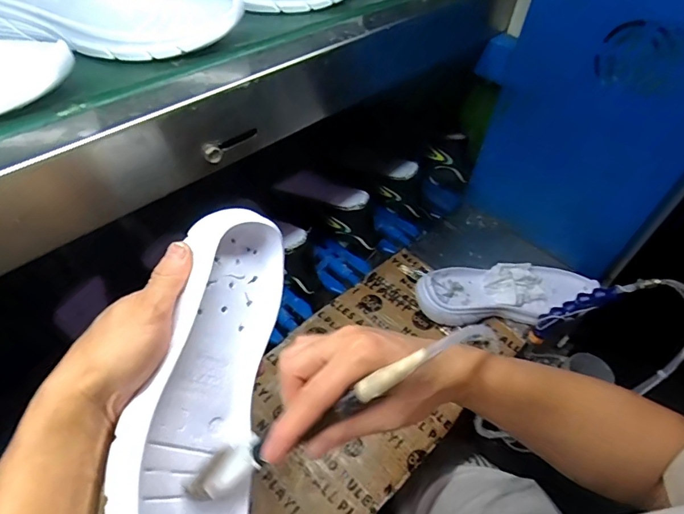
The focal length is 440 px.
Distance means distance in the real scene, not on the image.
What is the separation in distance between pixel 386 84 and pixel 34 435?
78.1 centimetres

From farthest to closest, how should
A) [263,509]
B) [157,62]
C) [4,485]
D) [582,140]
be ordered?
[582,140] > [263,509] > [157,62] > [4,485]

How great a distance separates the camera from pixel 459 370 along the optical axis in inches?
12.60

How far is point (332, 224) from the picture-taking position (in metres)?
0.79

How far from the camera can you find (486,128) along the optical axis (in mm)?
836

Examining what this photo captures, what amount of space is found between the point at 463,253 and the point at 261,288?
0.50 m

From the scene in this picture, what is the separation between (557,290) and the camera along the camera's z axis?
0.72 metres

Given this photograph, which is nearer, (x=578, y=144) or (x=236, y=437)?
(x=236, y=437)

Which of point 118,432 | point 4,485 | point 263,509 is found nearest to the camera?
point 4,485

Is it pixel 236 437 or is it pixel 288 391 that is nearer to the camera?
pixel 288 391

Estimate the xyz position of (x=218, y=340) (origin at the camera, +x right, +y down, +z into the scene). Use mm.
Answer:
(-96, 65, 342)

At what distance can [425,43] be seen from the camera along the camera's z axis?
727 mm

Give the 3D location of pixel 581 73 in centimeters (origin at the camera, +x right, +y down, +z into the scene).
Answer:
(33.7, -25.8, 62.0)

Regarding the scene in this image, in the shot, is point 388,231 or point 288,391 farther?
point 388,231

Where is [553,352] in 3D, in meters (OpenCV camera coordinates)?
(0.352, 0.159, 0.732)

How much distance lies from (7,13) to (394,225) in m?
0.65

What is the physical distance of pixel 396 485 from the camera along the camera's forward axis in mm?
526

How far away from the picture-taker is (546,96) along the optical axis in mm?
710

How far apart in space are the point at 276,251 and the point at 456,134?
619 millimetres

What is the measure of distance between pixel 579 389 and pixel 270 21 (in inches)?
19.01

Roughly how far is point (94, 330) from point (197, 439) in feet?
0.34

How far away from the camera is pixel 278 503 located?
51.0 centimetres

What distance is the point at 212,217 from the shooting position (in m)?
0.36
